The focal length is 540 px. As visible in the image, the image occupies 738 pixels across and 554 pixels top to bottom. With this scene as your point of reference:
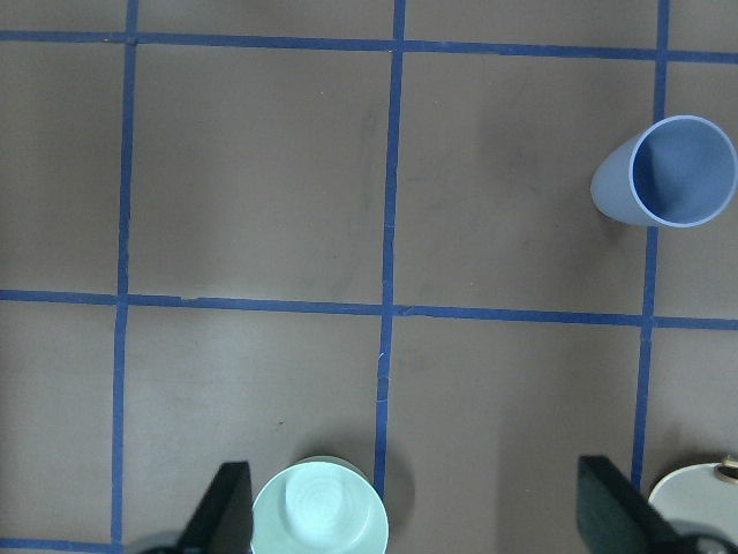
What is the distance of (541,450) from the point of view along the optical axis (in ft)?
1.636

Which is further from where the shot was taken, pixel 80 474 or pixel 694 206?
pixel 80 474

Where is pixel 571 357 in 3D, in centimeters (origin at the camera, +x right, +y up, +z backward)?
(18.5, -7.2, -49.4)

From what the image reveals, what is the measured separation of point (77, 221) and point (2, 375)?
0.164 meters

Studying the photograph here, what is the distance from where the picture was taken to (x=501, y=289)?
1.616 feet

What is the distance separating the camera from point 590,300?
49.2 cm

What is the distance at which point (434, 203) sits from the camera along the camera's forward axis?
489 mm

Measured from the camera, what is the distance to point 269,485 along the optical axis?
1.543ft

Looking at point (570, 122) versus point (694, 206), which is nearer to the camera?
point (694, 206)

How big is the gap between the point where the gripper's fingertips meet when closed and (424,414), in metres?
0.348

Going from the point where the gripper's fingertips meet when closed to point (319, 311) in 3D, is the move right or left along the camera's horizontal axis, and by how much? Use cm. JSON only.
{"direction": "left", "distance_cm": 5.9}

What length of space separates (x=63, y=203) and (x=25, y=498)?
28.4 centimetres

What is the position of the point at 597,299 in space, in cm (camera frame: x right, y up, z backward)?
(20.9, -1.9, -49.2)

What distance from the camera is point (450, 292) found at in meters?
0.494

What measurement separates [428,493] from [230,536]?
413 millimetres

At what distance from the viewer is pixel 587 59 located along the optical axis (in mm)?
479

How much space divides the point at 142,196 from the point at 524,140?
0.353 meters

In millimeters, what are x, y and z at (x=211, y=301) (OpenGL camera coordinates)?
(-148, -21, -498)

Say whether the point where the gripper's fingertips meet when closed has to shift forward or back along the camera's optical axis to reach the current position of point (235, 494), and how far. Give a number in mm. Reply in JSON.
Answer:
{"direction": "back", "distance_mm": 30}

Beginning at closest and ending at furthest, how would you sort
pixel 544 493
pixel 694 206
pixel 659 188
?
pixel 694 206 → pixel 659 188 → pixel 544 493

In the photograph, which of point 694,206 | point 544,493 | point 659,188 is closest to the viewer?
point 694,206

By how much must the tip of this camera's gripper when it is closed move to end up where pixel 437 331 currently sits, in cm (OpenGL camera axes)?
(5.0, 0.9, -33.4)

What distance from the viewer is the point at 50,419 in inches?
19.90

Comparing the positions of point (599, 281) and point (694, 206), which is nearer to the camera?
point (694, 206)

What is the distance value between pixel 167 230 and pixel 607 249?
404mm

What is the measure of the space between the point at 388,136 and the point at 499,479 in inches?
13.15

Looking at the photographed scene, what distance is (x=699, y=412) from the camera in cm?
49.4
